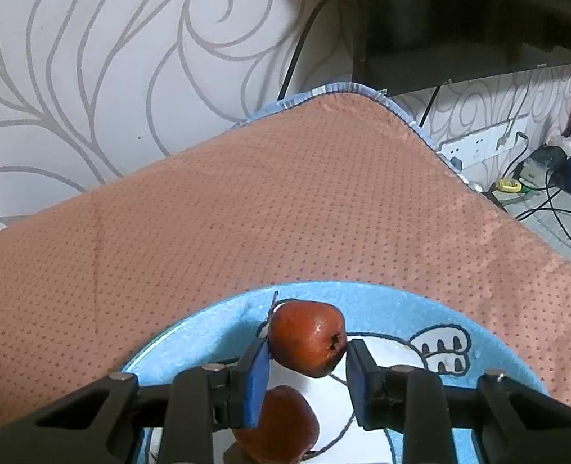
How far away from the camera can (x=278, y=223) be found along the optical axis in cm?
29.1

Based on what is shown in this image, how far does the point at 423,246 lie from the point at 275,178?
129mm

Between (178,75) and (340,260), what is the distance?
29.1cm

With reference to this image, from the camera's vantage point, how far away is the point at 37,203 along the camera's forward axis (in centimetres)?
41.0

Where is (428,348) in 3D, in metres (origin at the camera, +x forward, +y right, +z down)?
(0.188, 0.068, 0.055)

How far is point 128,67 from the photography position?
38.9 cm

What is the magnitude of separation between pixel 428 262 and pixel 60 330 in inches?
9.16

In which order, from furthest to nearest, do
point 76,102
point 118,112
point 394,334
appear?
point 118,112 → point 76,102 → point 394,334

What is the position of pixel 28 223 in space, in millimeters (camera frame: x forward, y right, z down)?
(302, -212, -10)

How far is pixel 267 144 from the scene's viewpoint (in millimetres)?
376

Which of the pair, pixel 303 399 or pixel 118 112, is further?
pixel 118 112

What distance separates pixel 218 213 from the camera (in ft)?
0.986

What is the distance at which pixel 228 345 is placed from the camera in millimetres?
193

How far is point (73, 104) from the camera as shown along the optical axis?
37.8 cm

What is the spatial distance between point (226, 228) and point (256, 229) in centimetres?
2.1

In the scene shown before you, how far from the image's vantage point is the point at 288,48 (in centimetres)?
47.4

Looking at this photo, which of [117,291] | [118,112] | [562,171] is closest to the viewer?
[117,291]

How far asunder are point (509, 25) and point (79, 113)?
613 millimetres

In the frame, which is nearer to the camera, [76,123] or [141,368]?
[141,368]

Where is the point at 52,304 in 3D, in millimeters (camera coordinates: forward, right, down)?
(238, -150, 45)

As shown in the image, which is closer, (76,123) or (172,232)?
(172,232)

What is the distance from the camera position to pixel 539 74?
81.3cm

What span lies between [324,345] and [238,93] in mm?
396
